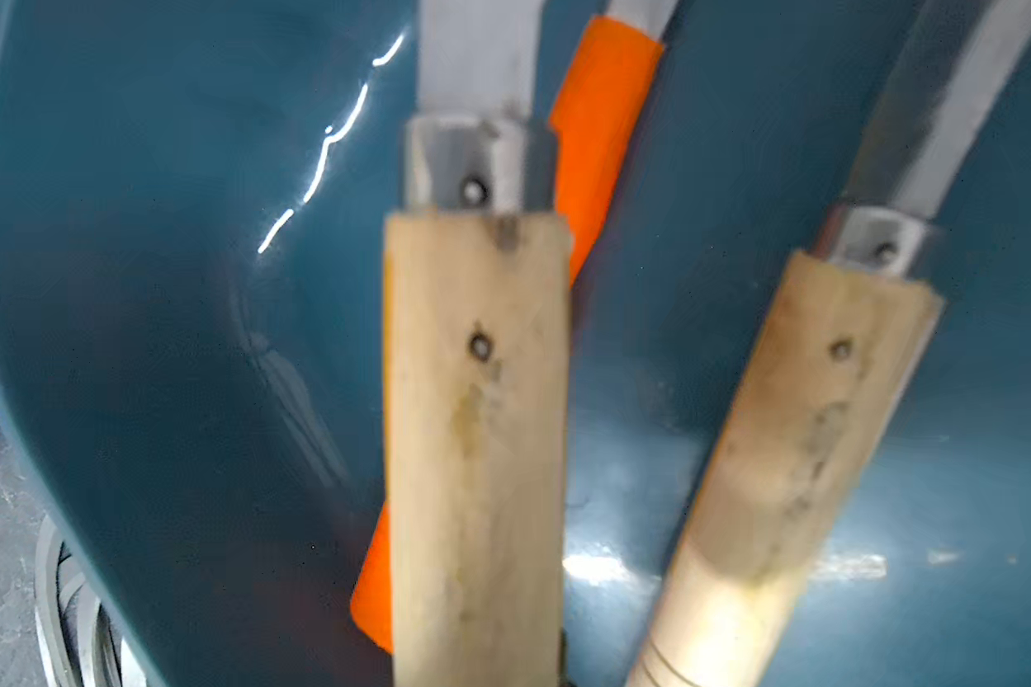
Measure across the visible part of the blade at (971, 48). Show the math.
True size ≈ 1.4 cm
Opposite edges: (918, 17), (1011, 71)
Size in pixels = √((1011 - 918)² + (71 - 17)²) = 108 px
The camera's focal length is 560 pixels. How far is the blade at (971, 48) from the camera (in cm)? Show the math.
Distance from the camera = focal length · true size / size in pixels = 560 · 1.4 / 108 = 7.3 cm
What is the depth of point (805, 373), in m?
0.089
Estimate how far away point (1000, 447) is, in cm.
9.8
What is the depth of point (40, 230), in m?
0.119
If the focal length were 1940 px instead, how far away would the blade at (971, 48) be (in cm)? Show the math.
Distance from the camera = focal length · true size / size in pixels = 1940 · 1.4 / 108 = 25.1 cm
